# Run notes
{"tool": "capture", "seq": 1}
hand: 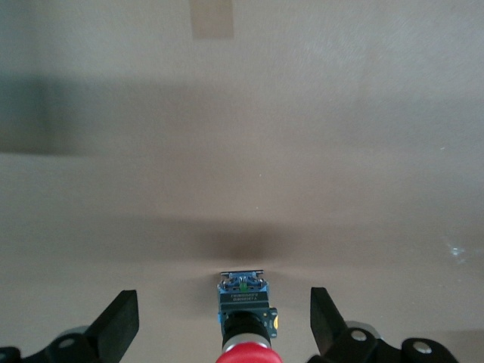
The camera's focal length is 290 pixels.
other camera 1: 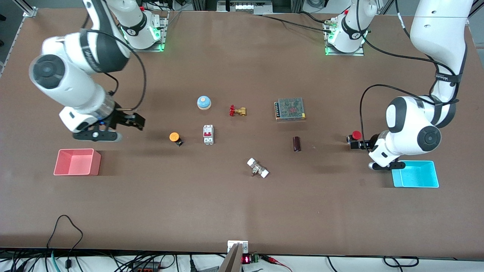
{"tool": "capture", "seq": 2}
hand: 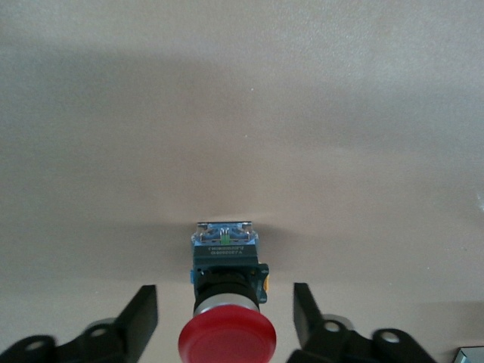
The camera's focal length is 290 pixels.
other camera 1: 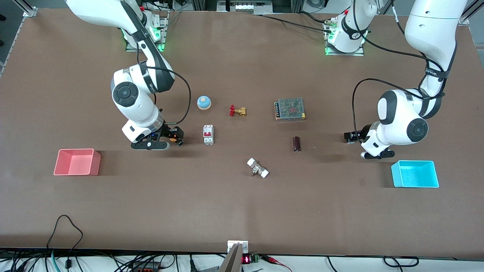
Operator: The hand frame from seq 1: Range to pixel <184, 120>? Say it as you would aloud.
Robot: eighteen centimetres
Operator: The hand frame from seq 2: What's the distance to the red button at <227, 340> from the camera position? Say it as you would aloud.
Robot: eleven centimetres
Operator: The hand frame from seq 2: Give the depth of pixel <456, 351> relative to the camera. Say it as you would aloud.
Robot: twenty-four centimetres
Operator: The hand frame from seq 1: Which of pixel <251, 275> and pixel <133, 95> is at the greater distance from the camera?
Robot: pixel <251, 275>
